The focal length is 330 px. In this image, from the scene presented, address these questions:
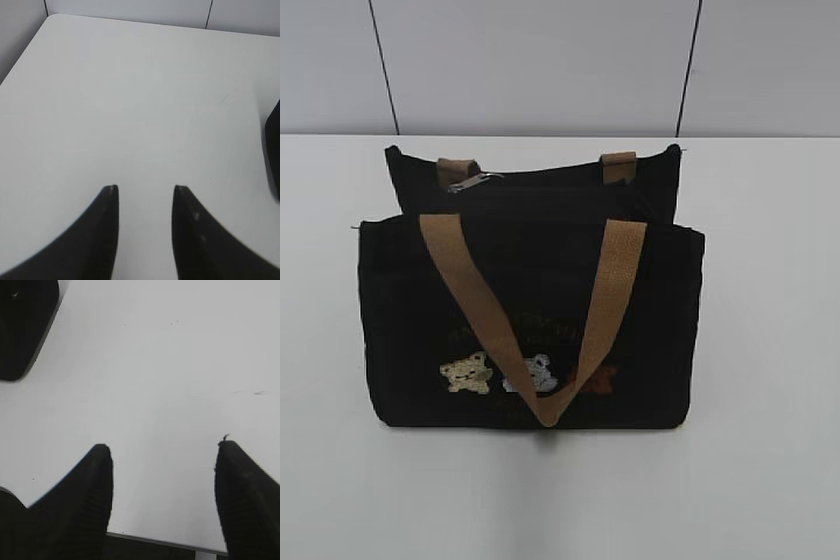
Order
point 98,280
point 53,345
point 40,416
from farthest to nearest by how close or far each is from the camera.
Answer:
point 98,280
point 53,345
point 40,416

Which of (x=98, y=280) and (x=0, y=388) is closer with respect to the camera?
(x=0, y=388)

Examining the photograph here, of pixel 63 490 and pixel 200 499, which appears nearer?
pixel 63 490

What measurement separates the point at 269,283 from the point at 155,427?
30.1 centimetres

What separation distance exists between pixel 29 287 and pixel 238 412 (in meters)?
0.267

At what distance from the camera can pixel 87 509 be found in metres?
0.088

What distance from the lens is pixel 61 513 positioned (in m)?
0.079

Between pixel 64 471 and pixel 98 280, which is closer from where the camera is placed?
pixel 64 471

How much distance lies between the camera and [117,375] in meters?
0.396

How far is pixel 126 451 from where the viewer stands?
1.147ft

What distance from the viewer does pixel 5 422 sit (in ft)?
1.196

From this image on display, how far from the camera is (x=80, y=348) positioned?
0.414 m

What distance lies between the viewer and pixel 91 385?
388mm

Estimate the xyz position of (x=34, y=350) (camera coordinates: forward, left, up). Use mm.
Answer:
(402, 123, 82)

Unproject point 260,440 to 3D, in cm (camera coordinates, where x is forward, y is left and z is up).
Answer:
(35.6, -13.1, -2.3)

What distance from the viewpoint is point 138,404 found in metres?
0.377

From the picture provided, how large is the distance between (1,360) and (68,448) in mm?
116

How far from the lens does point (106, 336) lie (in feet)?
1.392

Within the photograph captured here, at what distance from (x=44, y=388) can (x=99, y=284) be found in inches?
7.25

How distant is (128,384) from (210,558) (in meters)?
0.201

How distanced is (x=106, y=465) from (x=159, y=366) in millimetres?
308

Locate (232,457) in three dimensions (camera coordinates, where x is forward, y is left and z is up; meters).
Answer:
(0.103, -0.028, -0.012)

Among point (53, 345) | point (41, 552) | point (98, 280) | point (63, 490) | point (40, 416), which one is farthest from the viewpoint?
point (98, 280)
